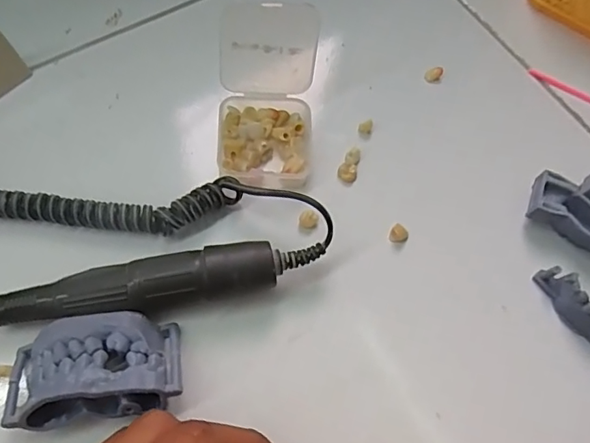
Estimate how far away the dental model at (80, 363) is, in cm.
24.0
